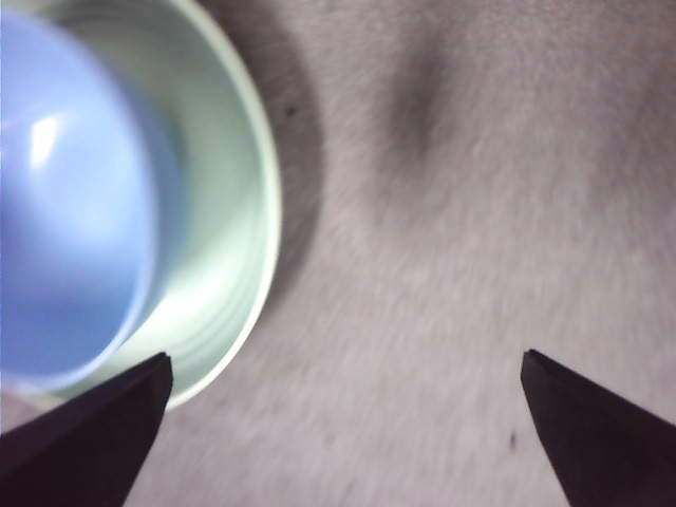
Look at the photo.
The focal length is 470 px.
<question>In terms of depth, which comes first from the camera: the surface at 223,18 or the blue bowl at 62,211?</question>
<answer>surface at 223,18</answer>
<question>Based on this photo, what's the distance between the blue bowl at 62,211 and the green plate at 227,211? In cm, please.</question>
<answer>9</answer>
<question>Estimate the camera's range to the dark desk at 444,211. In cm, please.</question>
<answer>19</answer>
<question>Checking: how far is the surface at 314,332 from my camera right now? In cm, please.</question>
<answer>22</answer>
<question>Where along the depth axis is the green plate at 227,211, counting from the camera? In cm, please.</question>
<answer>22</answer>
